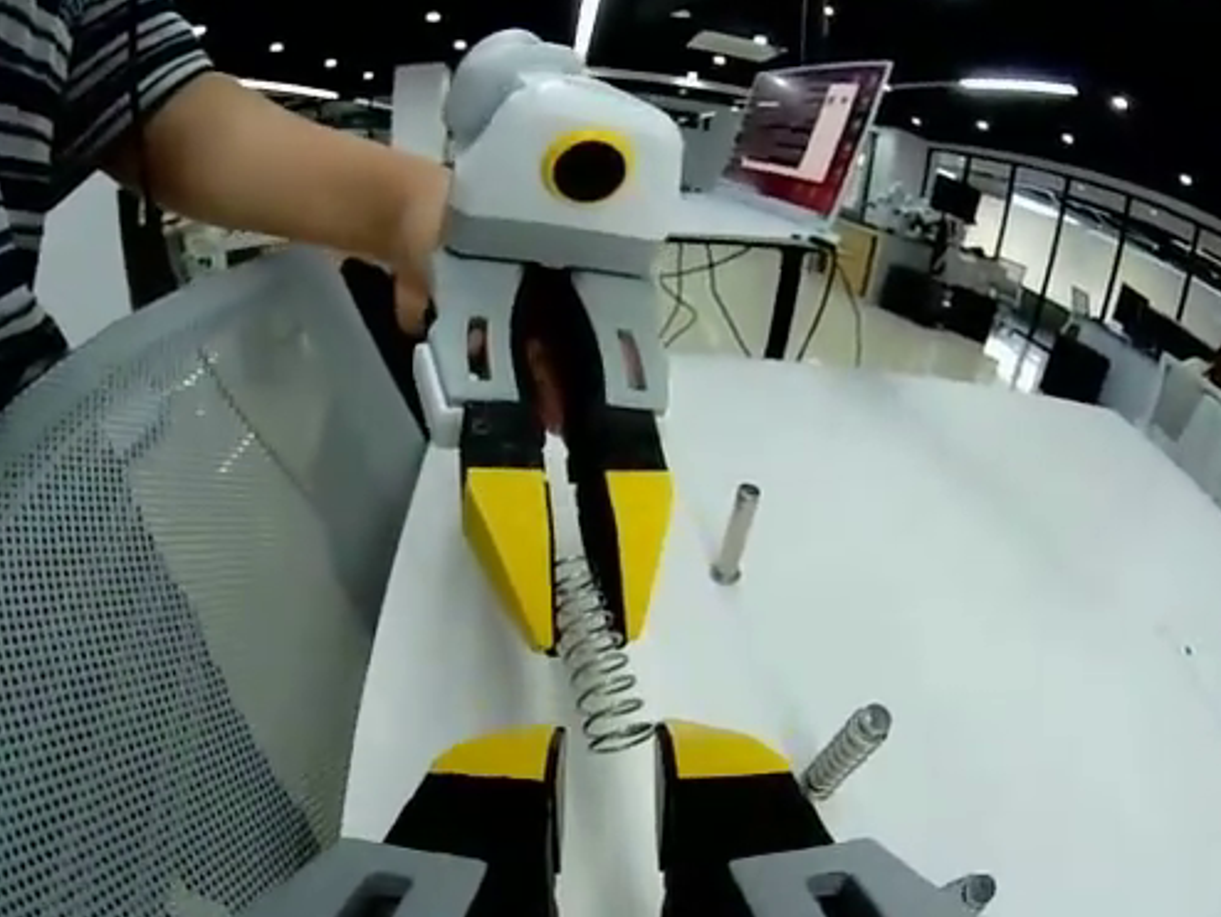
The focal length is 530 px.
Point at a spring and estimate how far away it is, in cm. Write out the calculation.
Position in the image: (584, 624)
Edges: (566, 663), (624, 642)
Size in pixels = √((624 − 566)² + (663 − 642)²) = 62 px
Actual size ≈ 1.6 cm
Depth = focal length × actual size ÷ size in pixels = 530 × 1.6 ÷ 62 = 13.7 cm
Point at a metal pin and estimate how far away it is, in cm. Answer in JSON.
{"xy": [727, 567], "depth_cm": 27.4}
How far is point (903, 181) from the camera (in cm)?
415.6
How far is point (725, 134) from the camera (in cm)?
427.3
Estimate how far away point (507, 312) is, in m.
0.157
